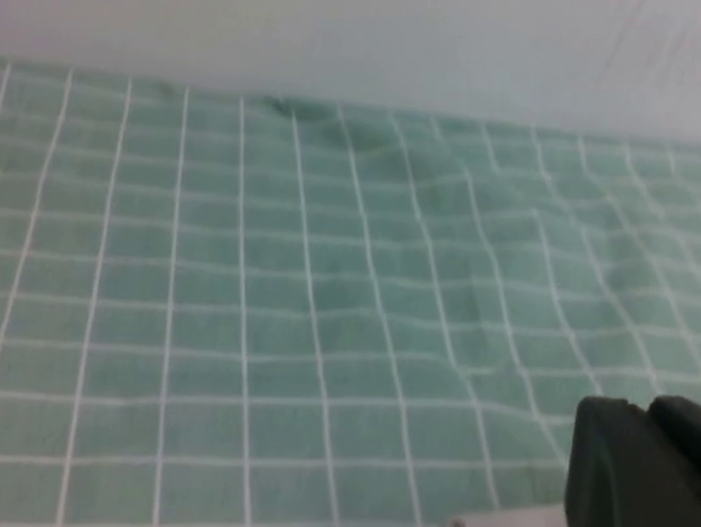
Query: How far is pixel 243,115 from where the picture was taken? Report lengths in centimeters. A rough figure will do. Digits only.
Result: 68
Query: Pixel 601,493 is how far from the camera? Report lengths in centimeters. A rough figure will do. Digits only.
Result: 9
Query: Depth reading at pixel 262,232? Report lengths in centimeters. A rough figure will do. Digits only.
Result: 58
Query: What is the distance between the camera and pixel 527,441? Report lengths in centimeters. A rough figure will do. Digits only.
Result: 48
